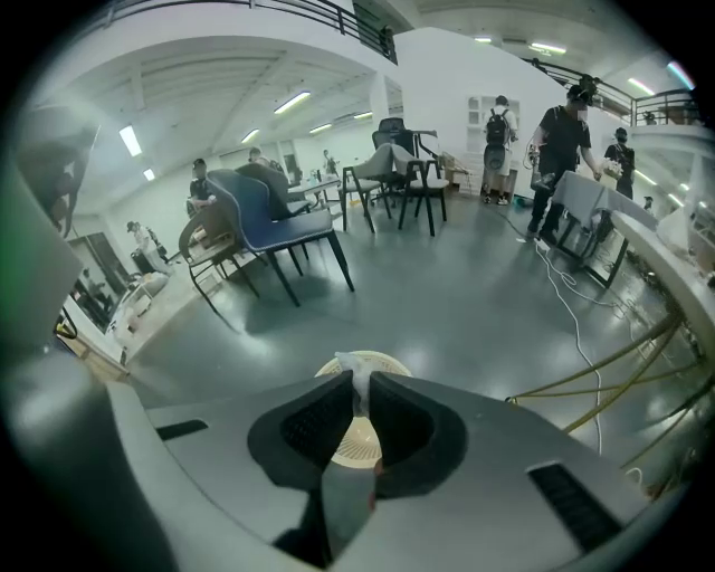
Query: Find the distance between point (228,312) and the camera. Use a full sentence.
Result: The distance from the camera to point (228,312) is 113.9 cm.
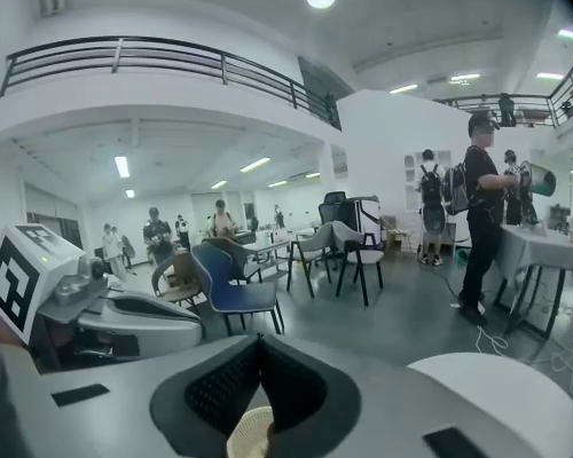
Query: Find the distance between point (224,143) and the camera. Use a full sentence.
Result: The distance from the camera to point (224,143) is 359.4 cm.
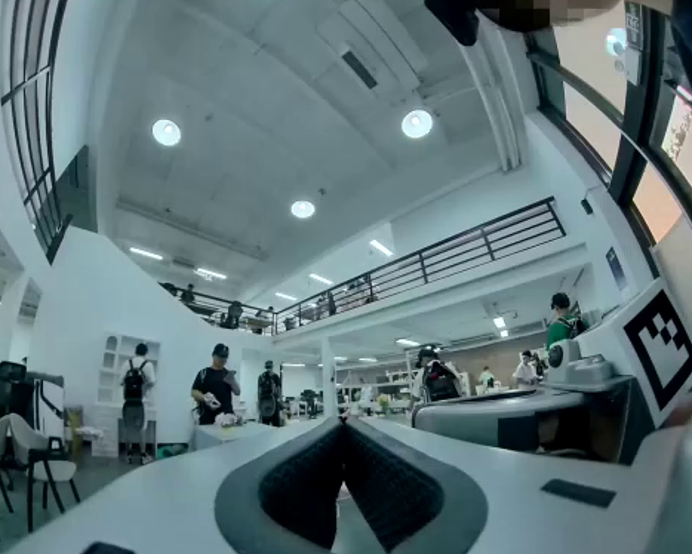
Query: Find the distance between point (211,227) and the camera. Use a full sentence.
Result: The distance from the camera to point (211,227) is 715.7 cm.
